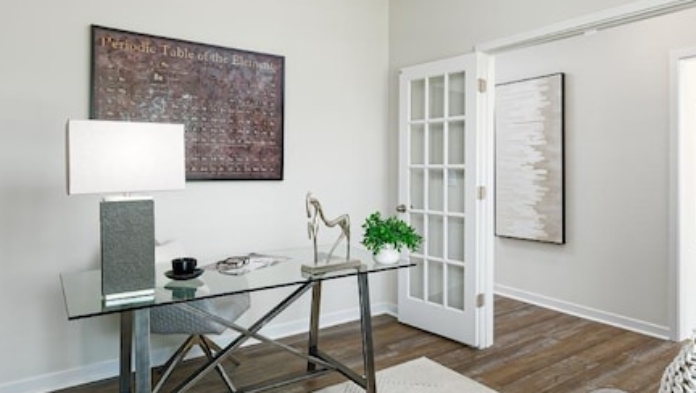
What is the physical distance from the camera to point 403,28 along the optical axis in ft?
13.7

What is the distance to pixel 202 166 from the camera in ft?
11.2

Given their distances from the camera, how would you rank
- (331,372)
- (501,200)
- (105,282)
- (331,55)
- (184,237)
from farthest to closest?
(501,200) → (331,55) → (184,237) → (331,372) → (105,282)

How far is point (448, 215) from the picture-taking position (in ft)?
12.1

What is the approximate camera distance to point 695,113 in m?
3.56

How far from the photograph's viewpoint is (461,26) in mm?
3640

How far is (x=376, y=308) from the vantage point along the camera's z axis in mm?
4317

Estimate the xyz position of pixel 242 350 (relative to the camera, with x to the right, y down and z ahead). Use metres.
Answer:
(-0.71, 1.06, 3.49)

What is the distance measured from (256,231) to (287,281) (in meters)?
1.46

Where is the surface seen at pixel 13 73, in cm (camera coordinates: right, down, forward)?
(-176, -65, 289)

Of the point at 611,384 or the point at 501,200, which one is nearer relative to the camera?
the point at 611,384

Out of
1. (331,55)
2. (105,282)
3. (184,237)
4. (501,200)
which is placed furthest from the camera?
(501,200)

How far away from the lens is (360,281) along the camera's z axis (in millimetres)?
2485

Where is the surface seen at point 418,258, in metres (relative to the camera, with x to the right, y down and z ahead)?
(0.57, 0.50, 3.98)

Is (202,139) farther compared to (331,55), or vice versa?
(331,55)

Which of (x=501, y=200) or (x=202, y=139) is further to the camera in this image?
(x=501, y=200)

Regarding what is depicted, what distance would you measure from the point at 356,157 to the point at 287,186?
0.67 meters

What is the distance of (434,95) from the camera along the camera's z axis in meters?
3.84

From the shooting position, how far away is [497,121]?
4.96 metres

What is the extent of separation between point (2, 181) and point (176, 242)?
36.0 inches

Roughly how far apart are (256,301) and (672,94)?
3.36m

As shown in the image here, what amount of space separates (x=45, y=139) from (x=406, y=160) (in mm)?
2365

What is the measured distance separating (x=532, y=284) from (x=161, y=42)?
11.9ft
